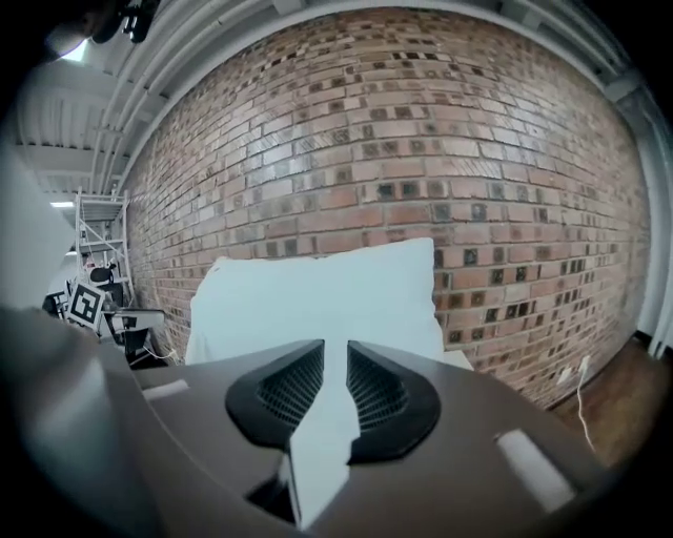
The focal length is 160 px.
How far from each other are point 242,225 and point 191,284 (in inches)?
18.49

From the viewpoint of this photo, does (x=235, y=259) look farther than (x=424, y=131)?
Yes

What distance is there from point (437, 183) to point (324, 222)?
1.049 feet

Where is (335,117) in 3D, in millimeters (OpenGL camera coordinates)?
(-5, 434, -370)

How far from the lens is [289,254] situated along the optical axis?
466 millimetres

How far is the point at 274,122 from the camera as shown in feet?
1.347

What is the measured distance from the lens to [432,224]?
0.364 meters

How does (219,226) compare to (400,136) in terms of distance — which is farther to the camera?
(219,226)

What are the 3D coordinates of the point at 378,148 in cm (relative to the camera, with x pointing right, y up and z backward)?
(10.7, 30.8, -36.3)

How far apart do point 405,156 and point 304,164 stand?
0.922ft

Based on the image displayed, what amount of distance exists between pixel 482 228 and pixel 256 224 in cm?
66.9

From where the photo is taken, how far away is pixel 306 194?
42.6cm

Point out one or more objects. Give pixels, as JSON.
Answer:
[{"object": "cushion", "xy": [317, 289]}]

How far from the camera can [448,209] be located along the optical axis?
348mm

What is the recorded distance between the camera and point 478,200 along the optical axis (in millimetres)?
322

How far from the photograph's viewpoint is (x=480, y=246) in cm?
34.0

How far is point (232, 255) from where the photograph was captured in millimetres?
521

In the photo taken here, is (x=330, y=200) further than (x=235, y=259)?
No
